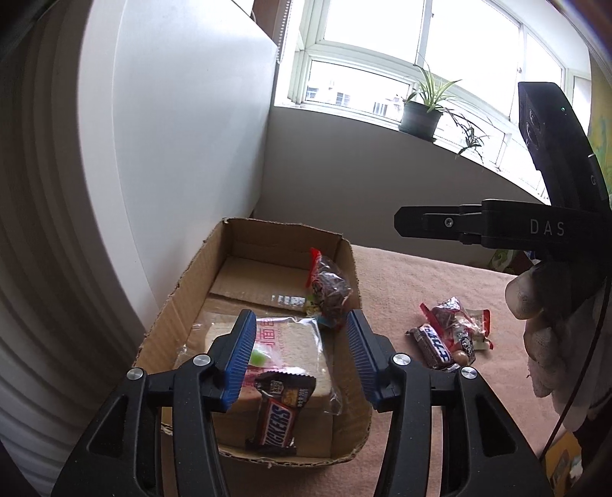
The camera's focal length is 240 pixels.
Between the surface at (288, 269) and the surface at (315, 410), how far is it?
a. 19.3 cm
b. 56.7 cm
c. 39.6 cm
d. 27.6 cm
a
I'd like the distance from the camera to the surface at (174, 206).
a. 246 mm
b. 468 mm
a
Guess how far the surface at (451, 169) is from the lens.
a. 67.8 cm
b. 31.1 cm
a
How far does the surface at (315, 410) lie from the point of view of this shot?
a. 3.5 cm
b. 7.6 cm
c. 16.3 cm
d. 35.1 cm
c
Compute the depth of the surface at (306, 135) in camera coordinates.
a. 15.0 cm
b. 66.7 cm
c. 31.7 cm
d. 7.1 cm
b
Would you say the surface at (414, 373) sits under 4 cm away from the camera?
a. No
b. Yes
a
